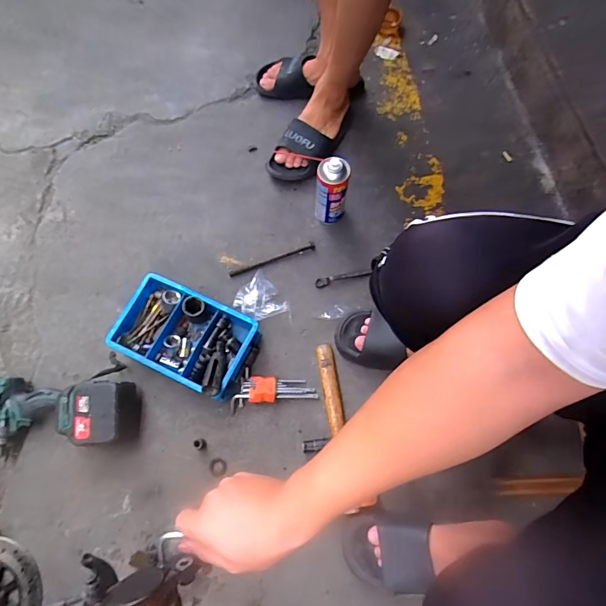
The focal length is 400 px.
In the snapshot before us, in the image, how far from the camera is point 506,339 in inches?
11.15

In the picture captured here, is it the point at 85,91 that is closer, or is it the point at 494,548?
the point at 494,548

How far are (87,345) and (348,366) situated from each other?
1.791ft

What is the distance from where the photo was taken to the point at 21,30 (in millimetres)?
1068

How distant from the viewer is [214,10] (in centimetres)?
112.4

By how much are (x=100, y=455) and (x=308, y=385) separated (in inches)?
16.51

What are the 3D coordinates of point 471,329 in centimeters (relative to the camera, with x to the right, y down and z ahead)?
(12.4, 2.0, 29.9)

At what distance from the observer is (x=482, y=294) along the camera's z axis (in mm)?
349

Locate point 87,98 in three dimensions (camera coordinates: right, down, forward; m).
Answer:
(-0.568, -0.536, 1.029)

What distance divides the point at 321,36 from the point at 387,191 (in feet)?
1.548

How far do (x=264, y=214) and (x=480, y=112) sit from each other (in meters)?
0.567

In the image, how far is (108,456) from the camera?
74.9 cm

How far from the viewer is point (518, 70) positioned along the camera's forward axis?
0.952 m

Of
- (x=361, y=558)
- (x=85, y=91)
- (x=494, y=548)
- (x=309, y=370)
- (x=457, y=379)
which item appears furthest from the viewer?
(x=85, y=91)

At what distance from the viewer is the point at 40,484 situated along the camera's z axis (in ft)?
2.354

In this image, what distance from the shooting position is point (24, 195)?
932 mm

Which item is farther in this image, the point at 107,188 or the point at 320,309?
the point at 107,188

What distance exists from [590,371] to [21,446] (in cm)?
93.5

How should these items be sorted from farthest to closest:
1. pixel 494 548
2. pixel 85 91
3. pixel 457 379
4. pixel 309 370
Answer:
pixel 85 91
pixel 309 370
pixel 494 548
pixel 457 379

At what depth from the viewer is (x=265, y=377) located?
2.569 feet

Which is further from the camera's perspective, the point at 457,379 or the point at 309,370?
the point at 309,370

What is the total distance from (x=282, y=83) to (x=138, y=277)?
57.9 centimetres

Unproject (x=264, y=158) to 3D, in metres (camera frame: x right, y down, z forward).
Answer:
(-0.092, -0.346, 0.950)
